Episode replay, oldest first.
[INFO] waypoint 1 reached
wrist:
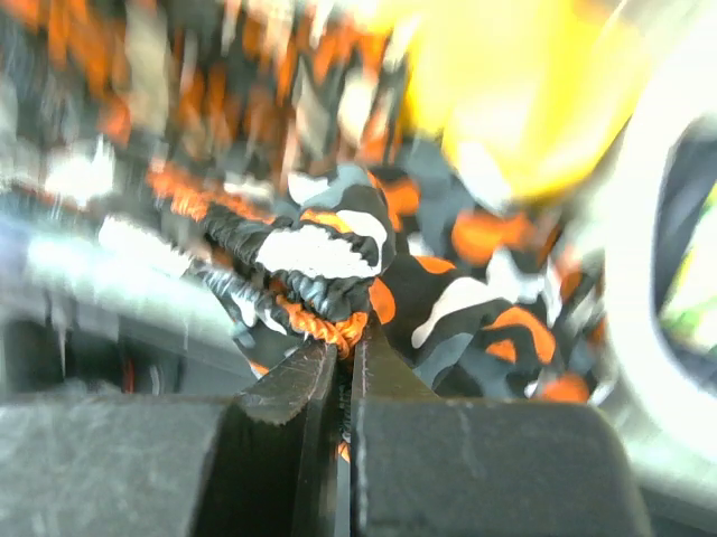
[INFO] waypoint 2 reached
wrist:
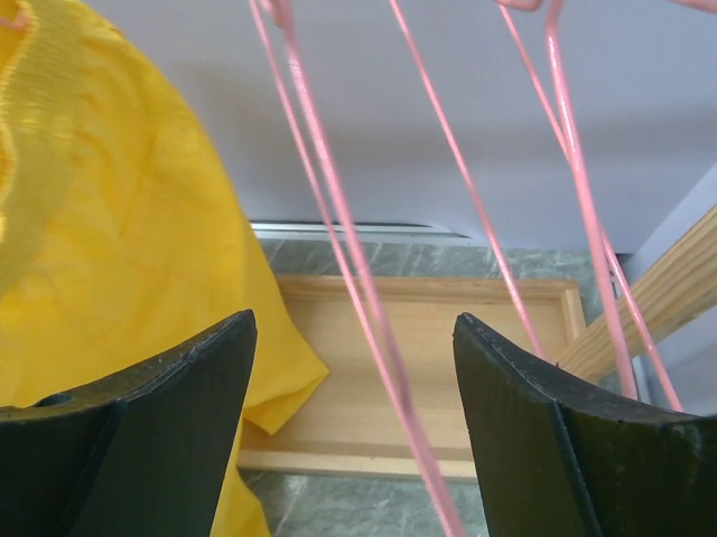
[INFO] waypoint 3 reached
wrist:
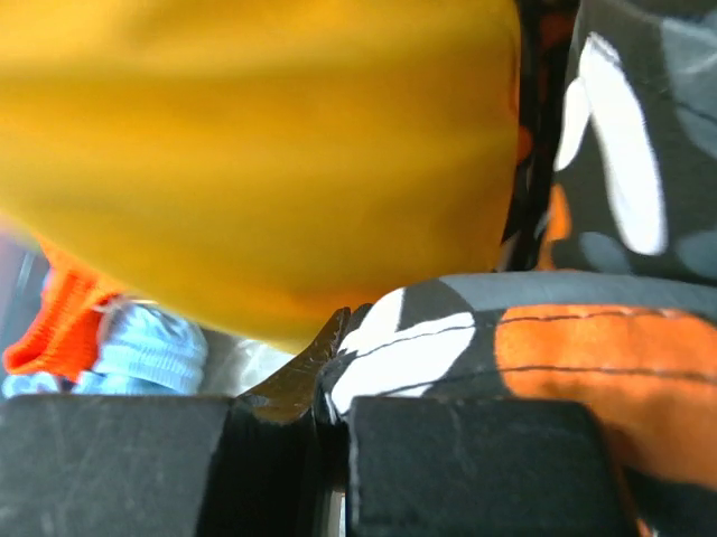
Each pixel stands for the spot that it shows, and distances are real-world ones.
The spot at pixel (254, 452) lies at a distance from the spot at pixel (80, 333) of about 19 inches.
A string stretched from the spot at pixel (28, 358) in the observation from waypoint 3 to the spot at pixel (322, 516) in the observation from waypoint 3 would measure 20 inches.
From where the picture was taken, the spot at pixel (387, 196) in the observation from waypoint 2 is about 25 inches away.
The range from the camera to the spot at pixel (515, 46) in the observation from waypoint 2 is 16 inches.
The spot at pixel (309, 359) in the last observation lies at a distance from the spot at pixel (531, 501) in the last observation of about 3 inches.
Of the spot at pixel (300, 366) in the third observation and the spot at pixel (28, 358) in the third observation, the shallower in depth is the spot at pixel (300, 366) in the third observation.
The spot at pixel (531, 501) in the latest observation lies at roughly 1 inch from the camera.
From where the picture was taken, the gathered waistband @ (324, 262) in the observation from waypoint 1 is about 5 inches away.
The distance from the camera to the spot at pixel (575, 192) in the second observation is 22 inches.
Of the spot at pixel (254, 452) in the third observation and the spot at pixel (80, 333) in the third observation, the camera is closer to the spot at pixel (254, 452) in the third observation.
